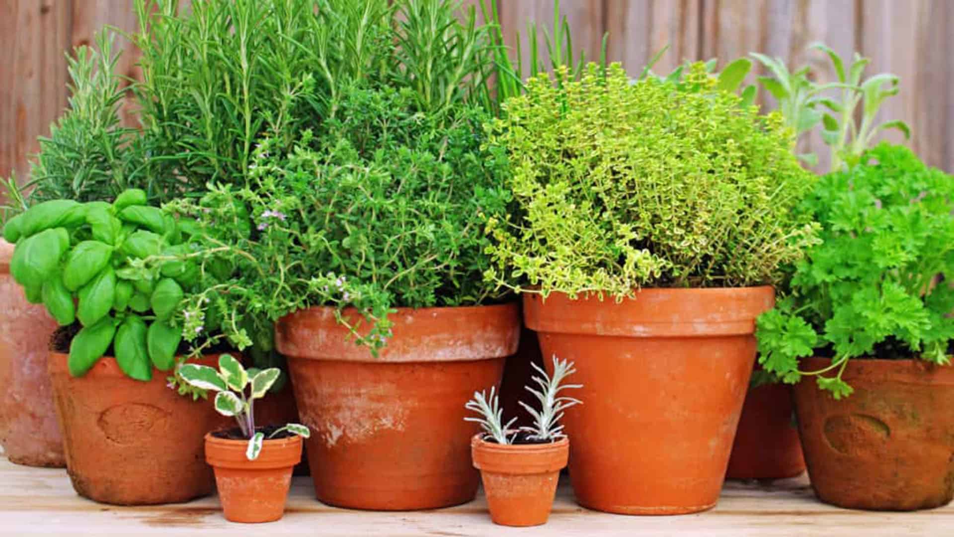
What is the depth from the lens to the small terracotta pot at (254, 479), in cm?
202.8
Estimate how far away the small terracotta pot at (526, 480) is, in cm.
201.7
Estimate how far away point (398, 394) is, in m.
2.070
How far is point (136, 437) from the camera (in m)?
2.080
